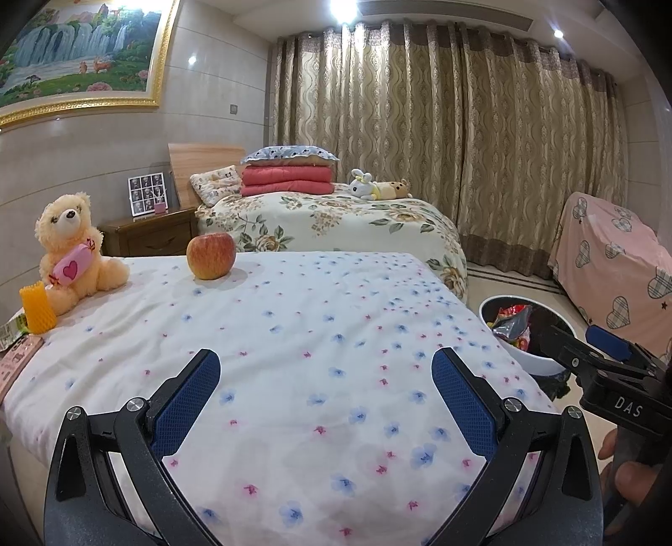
> How far do you reckon the flower-printed white bed at (293, 337) is from the spot at pixel (299, 497)? Report lengths in millimeters.
Approximately 183 millimetres.
> Find the distance between the flower-printed white bed at (293, 337) and the camera. Report lengths in millimeters.
286 millimetres or so.
> Depth estimate for the spot at pixel (436, 101), please. Report lengths in millimeters.
It's about 1605 millimetres away.
> How far off is the spot at pixel (283, 136) from whoever took this picture? Report lengths in millimeters.
Roughly 2244 millimetres from the viewpoint.
> How far does the spot at pixel (373, 213) sit from the spot at pixel (345, 354)? Report lengths in millimeters.
960 millimetres or so.
> Tell me the distance from the camera to the spot at pixel (373, 213). Report lengths in millimeters.
That's 1128 millimetres.
> depth of the spot at pixel (368, 392)
Report lengths in millimeters.
About 211 millimetres.
